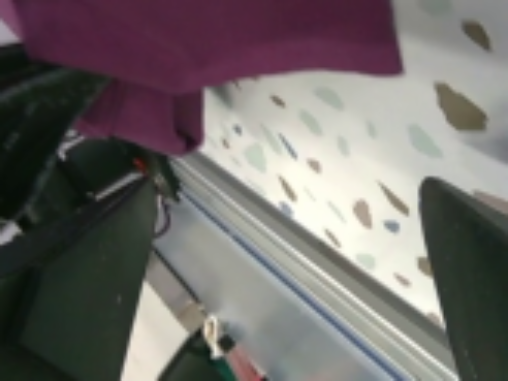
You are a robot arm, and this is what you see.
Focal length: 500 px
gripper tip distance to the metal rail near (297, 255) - 21.3 cm.
